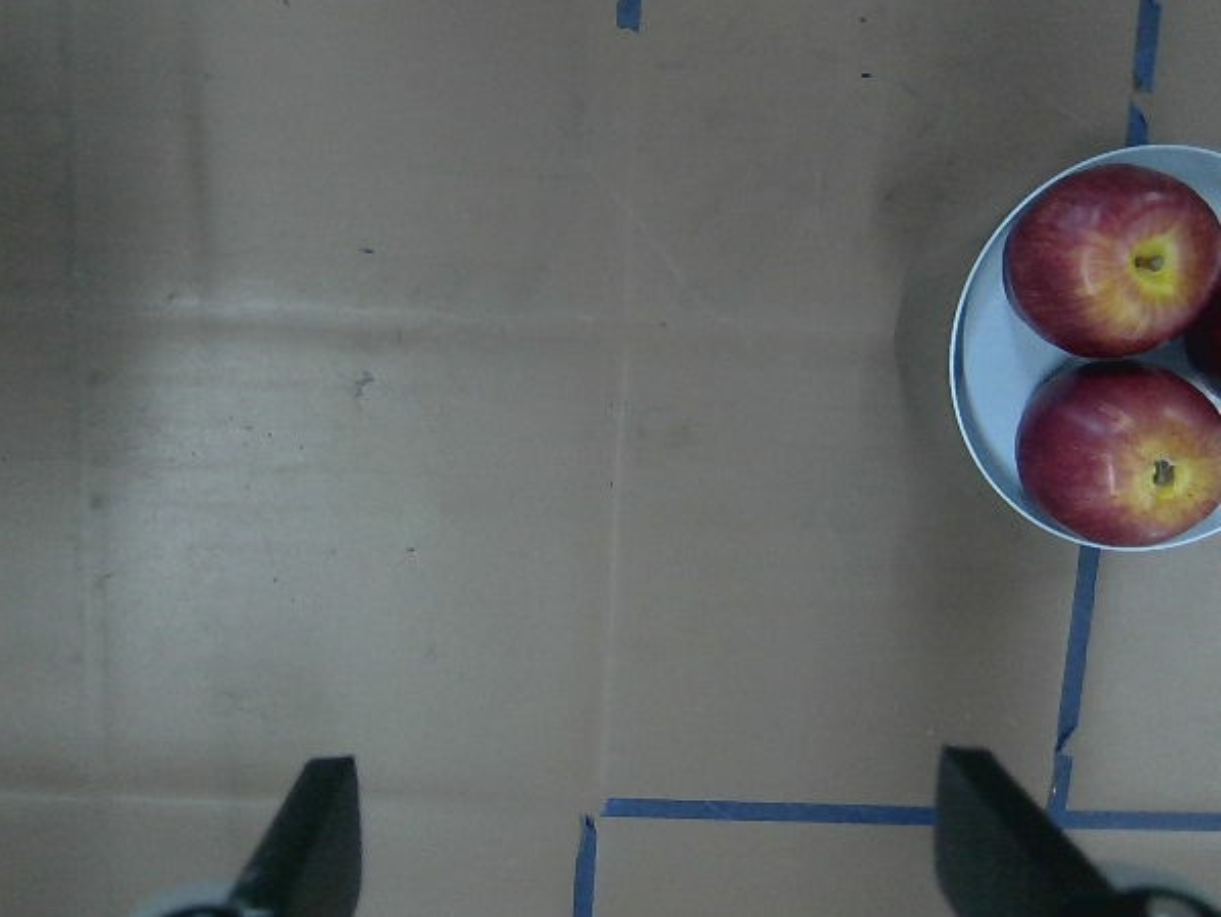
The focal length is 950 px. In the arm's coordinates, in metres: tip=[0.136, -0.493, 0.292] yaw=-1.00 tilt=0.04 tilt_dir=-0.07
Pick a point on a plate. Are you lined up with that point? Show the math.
Plate: pixel (1001, 360)
Going straight down, the gripper lands at: (588, 514)
Offset right in the picture ≈ 0.191 m
Offset up in the picture ≈ 0.068 m
Picture right, in the arm's axes = (cos(yaw), sin(yaw)) = (cos(-1.00), sin(-1.00)) = (0.540, -0.841)
Picture up, in the arm's axes = (-sin(yaw), cos(yaw)) = (0.841, 0.540)
Move = offset right × picture right + offset up × picture up = 0.191 × (0.540, -0.841) + 0.068 × (0.841, 0.540) = (0.160, -0.124) m
New position = tip + move = (0.136, -0.493) + (0.160, -0.124) = (0.296, -0.617) m
Distance to move = √(0.160² + (-0.124)²) = 0.202 m
Lined up (within 0.02 m)? 0.202 ≥ 0.02, so no
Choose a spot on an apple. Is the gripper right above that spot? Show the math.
Apple: pixel (1113, 254)
Going straight down, the gripper lands at: (588, 514)
Offset right in the picture ≈ 0.204 m
Offset up in the picture ≈ 0.109 m
Picture right, in the arm's axes = (cos(yaw), sin(yaw)) = (cos(-1.00), sin(-1.00)) = (0.540, -0.841)
Picture up, in the arm's axes = (-sin(yaw), cos(yaw)) = (0.841, 0.540)
Move = offset right × picture right + offset up × picture up = 0.204 × (0.540, -0.841) + 0.109 × (0.841, 0.540) = (0.202, -0.113) m
New position = tip + move = (0.136, -0.493) + (0.202, -0.113) = (0.338, -0.606) m
Distance to move = √(0.202² + (-0.113)²) = 0.231 m
Lined up (within 0.02 m)? 0.231 ≥ 0.02, so no
